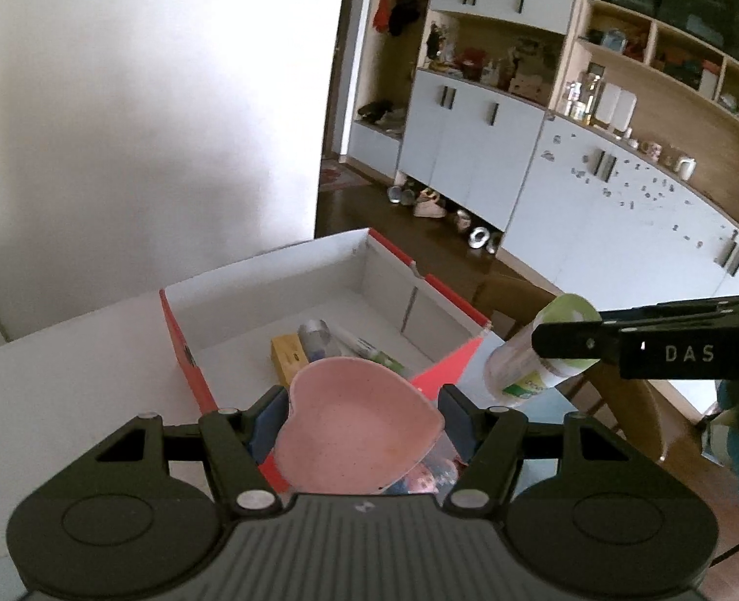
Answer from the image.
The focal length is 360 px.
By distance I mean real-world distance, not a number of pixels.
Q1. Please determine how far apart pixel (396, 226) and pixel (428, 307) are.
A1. 198.4 centimetres.

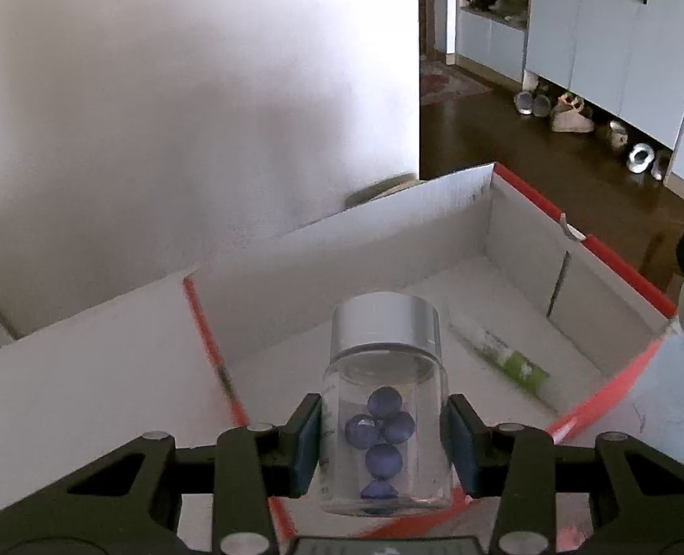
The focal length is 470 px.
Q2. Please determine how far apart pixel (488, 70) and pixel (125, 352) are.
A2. 279.5 centimetres.

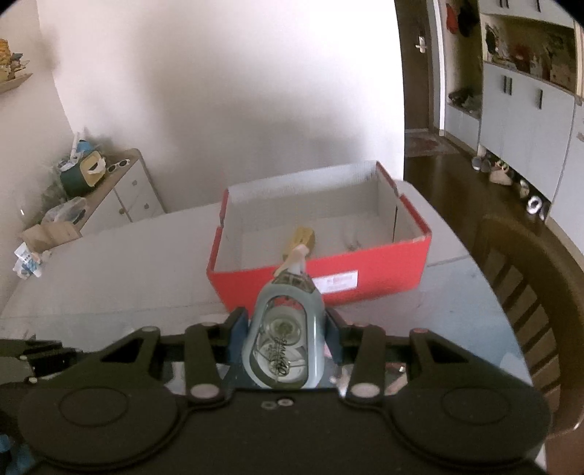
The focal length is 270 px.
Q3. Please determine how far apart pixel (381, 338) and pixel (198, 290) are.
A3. 41.5 centimetres.

